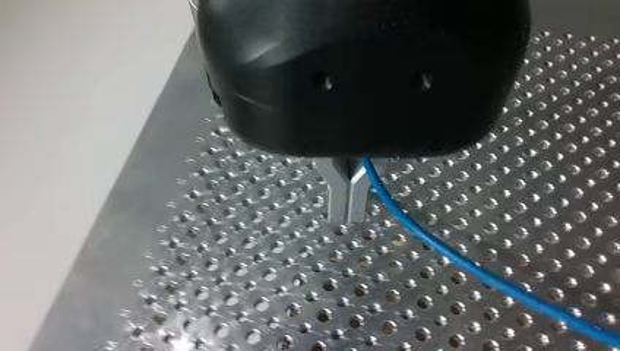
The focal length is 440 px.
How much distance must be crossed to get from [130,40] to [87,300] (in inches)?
9.85

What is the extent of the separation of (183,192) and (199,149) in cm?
3.9

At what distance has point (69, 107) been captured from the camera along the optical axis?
0.374 metres

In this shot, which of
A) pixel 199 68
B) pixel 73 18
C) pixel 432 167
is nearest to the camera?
pixel 432 167

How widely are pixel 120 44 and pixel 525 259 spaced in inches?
15.22

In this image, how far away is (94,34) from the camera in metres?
0.423

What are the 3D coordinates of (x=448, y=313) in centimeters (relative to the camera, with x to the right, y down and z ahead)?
(8.2, 7.7, 27.6)

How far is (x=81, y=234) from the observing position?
12.27 inches

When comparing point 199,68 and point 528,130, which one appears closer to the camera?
point 528,130

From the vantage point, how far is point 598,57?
1.273ft

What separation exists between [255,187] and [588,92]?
0.933 feet

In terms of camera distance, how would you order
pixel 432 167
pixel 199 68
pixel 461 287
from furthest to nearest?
1. pixel 199 68
2. pixel 432 167
3. pixel 461 287

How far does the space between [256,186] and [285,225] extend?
1.52 inches

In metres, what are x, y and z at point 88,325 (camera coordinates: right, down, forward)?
(-0.141, 0.085, 0.278)

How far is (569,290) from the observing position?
0.282 meters

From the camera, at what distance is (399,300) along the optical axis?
0.281 meters

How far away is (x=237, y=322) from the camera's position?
277 millimetres

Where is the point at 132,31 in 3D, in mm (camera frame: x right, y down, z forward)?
(-174, -150, 424)

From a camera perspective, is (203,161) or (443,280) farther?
(203,161)

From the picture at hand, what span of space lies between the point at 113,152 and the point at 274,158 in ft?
0.415

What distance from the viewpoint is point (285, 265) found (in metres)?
0.299

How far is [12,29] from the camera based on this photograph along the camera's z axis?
43.0cm

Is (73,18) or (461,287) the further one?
(73,18)
